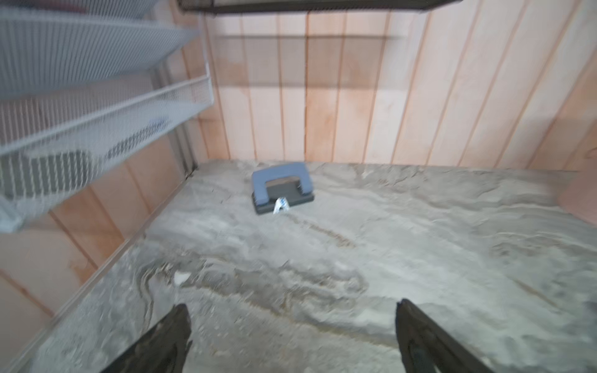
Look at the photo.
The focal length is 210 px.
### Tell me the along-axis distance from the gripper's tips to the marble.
11.0 cm

